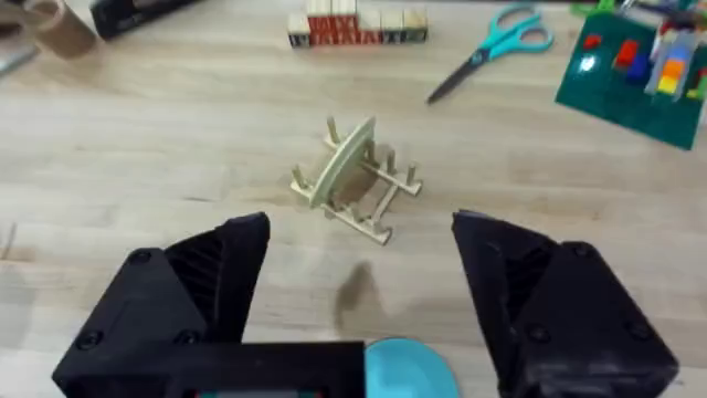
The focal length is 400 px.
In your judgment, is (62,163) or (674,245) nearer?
(674,245)

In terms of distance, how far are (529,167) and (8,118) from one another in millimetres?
664

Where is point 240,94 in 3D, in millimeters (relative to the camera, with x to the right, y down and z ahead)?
(-153, -128, 524)

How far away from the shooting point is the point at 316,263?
44.7cm

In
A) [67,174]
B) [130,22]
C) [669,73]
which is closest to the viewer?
[669,73]

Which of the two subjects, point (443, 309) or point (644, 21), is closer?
point (443, 309)

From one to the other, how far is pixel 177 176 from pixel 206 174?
3.5 cm

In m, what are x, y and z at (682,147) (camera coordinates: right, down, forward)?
(0.378, -0.053, 0.471)

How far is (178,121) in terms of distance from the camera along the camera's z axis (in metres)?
0.515

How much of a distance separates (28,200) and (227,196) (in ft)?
0.803

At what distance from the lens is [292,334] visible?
0.425 meters

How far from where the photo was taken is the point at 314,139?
49.7 centimetres

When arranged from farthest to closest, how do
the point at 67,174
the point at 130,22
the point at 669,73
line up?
the point at 130,22
the point at 67,174
the point at 669,73

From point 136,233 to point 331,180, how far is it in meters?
0.259

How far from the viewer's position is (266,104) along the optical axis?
0.517 metres

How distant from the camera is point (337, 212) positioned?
0.449 metres

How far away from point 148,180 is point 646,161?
589mm

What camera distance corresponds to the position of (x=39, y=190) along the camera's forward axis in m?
0.492

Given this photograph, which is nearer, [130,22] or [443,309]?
[443,309]

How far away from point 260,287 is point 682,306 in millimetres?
441

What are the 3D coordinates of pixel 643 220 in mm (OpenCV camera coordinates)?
(315, 30, 446)

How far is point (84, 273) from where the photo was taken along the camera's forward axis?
0.456 m

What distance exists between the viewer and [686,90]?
0.488 m
